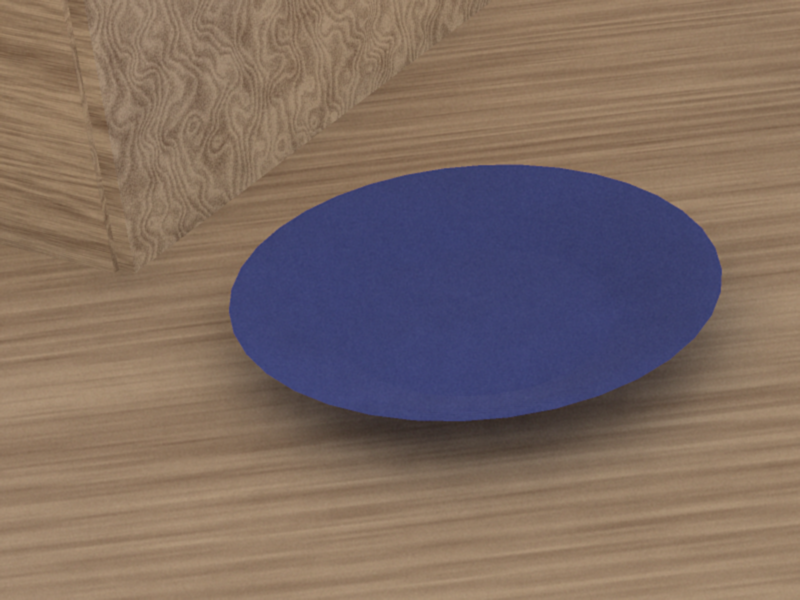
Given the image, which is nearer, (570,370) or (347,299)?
(570,370)

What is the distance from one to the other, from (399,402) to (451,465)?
34mm

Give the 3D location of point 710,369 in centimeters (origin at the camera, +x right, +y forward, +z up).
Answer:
(12.0, 75.5, -2.7)

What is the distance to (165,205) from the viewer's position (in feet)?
2.849

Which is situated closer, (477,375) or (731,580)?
(731,580)

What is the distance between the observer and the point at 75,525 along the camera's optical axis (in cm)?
70.7

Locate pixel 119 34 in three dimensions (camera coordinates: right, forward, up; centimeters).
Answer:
(-11.7, 81.7, 11.1)

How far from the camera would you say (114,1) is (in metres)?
0.809

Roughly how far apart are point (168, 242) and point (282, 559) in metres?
0.237

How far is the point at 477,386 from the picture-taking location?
0.752 metres

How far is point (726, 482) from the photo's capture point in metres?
0.693

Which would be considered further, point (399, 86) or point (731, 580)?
point (399, 86)

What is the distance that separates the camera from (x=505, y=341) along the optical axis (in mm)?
778

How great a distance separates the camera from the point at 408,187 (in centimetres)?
86.2

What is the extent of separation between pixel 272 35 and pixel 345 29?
0.204ft

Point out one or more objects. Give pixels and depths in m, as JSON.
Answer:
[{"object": "plate", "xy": [475, 292], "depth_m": 0.812}]

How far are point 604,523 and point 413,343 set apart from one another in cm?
13.6

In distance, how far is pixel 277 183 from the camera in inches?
36.24
